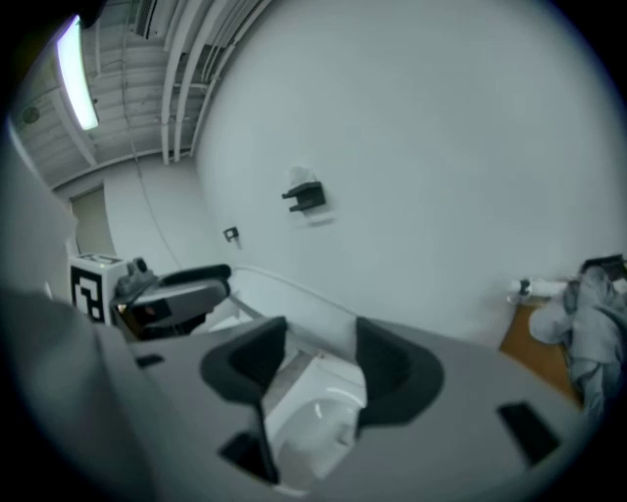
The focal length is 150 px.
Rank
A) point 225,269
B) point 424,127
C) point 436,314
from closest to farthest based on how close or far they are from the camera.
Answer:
point 225,269
point 424,127
point 436,314

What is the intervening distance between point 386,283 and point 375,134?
557 millimetres

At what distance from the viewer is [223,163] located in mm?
1150

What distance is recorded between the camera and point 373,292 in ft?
2.055

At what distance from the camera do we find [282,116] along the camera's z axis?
582mm

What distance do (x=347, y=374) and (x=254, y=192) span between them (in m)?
1.123

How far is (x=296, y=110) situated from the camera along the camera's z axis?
52.7cm

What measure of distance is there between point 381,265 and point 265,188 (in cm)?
78.2

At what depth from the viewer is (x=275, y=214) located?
879 mm

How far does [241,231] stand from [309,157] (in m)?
1.059

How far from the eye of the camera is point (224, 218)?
1.550 m

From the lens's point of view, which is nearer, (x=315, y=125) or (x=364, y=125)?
(x=364, y=125)

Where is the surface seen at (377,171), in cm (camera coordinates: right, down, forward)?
(20.0, -25.3, 44.4)

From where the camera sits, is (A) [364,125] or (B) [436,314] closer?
(A) [364,125]

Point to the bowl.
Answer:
(313, 417)

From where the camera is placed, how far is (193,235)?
6.345 feet

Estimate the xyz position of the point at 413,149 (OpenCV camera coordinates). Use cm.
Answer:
(28.6, -28.9, 34.7)

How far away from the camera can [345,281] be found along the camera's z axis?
715mm
